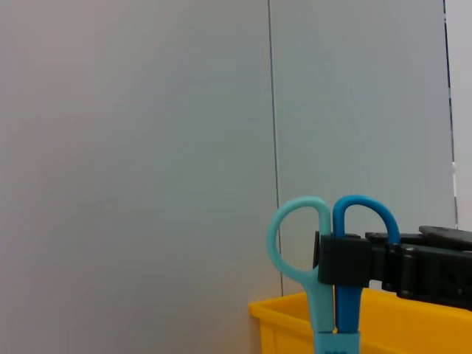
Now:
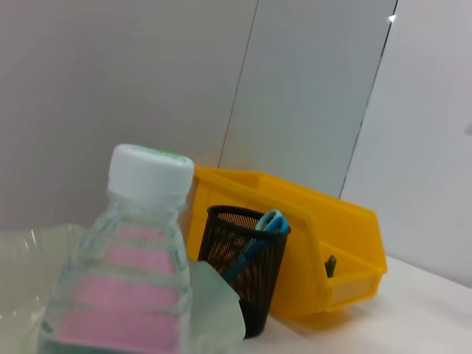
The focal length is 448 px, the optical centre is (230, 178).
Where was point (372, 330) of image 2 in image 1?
out of view
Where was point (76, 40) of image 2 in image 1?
[63, 214]
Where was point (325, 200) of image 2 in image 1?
[429, 309]
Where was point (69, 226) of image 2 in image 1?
out of view
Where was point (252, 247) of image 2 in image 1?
out of view
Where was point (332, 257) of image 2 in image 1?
out of view
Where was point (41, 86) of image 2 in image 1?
[33, 278]
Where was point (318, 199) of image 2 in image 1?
[420, 308]
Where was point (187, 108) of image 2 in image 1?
[221, 241]
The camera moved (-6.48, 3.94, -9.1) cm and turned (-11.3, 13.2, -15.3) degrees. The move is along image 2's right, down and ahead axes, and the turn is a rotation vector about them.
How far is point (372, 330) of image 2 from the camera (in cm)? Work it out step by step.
Same point in image 1: out of view, so can't triangulate
Depth by eye ~ 51.0 cm
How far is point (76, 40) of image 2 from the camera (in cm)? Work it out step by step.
Same point in image 1: (63, 214)
Lens distortion: small
With the camera's turn undone = (63, 214) rotated by (11.3, -13.2, 15.3) degrees = (-62, 58)
Parallax in x = -62 - 76 = -138 px
Pixels from centre = -62 - 230 = -292 px
Depth = (focal length * move right - pixels from centre * move ahead) / parallax = (448 * (-6.48) - (-292) * (-9.1)) / (-138) = (-2903.04 - 2657.2) / (-138) = -5560.24 / (-138) = 40.3 cm
